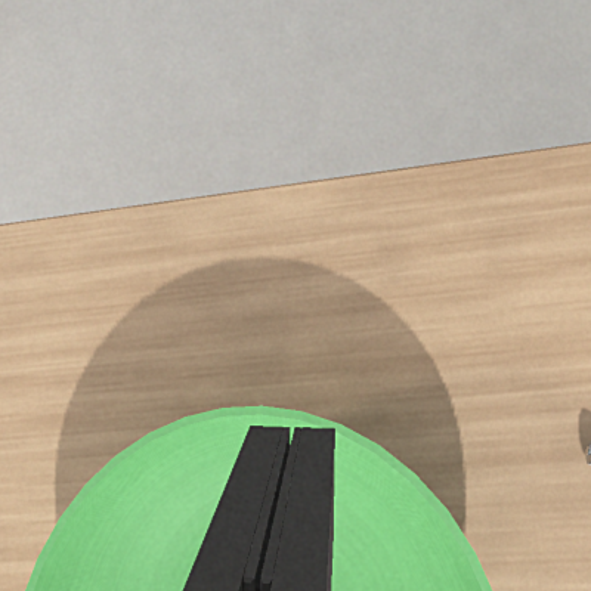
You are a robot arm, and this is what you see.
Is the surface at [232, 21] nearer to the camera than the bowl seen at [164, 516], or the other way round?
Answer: The bowl seen at [164, 516] is closer to the camera.
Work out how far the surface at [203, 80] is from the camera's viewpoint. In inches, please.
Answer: Close to 47.9 inches.
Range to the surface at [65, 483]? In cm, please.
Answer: That's 25.7 centimetres.
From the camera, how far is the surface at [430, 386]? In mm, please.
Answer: About 229 millimetres from the camera.
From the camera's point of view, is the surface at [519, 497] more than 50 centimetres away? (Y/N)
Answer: N.
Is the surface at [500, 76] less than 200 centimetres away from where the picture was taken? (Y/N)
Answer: Y.
